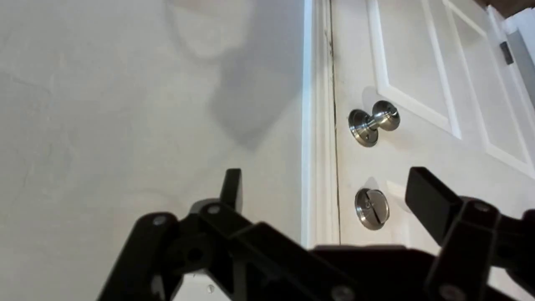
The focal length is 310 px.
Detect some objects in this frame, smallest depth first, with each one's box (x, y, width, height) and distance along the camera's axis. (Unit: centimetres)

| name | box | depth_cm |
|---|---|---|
| white door | [0, 0, 308, 301] | 29.8 |
| silver deadbolt lock | [355, 188, 35, 42] | 45.3 |
| silver door knob | [349, 100, 51, 47] | 52.1 |
| white door | [332, 0, 203, 253] | 80.3 |
| metal door hinge | [500, 41, 14, 24] | 122.0 |

